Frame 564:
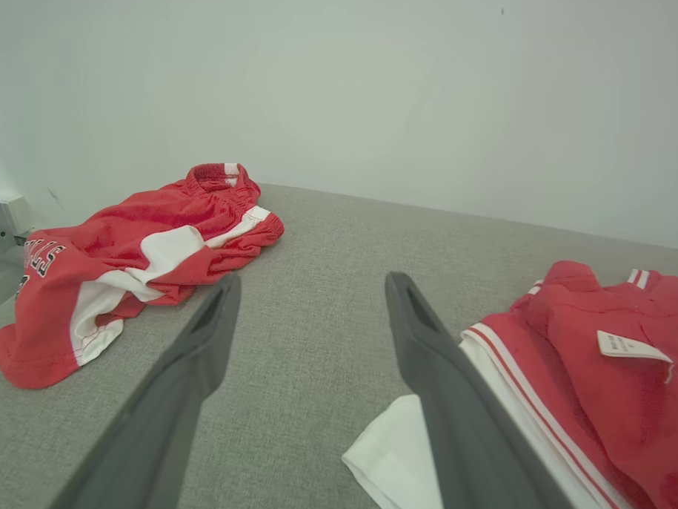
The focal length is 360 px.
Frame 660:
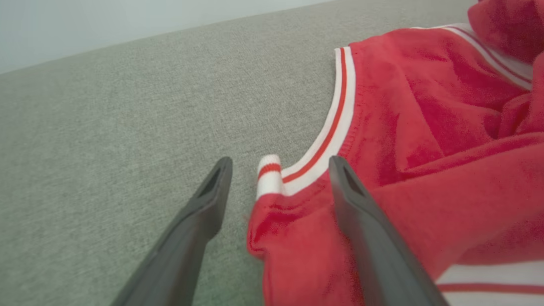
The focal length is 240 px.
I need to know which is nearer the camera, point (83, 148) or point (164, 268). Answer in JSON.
{"answer": "point (164, 268)"}
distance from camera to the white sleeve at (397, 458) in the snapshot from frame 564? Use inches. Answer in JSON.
{"answer_in": 7.4}
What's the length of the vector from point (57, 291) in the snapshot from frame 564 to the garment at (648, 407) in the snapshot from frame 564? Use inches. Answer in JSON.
{"answer_in": 13.9}
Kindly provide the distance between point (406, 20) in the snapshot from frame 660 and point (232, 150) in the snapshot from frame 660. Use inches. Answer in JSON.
{"answer_in": 10.1}
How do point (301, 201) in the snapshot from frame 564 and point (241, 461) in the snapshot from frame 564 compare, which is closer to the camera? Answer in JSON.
{"answer": "point (241, 461) in the snapshot from frame 564"}
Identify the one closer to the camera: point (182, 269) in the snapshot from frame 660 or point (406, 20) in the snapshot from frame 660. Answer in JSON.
{"answer": "point (182, 269) in the snapshot from frame 660"}
